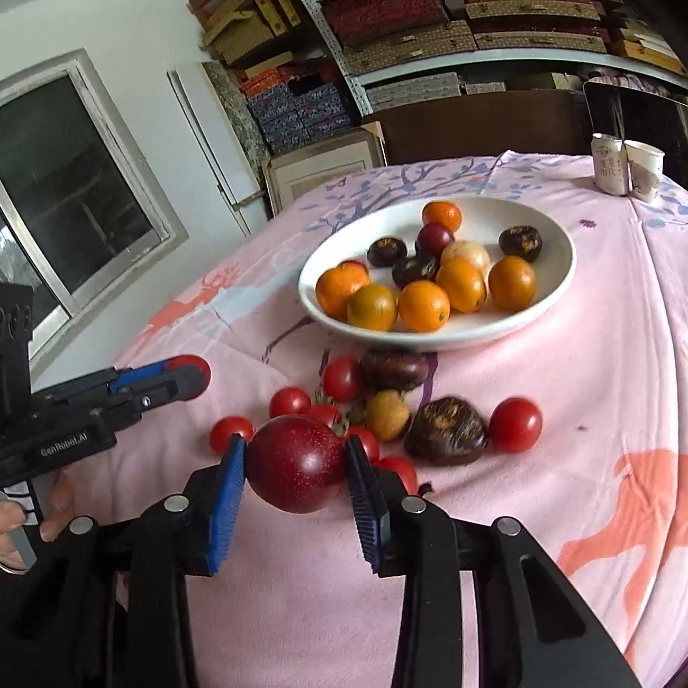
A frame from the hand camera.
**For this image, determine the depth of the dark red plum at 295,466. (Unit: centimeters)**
About 11.0 centimeters.

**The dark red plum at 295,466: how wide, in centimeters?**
About 3.7 centimeters.

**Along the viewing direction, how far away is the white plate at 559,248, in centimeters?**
About 19.5 centimeters.

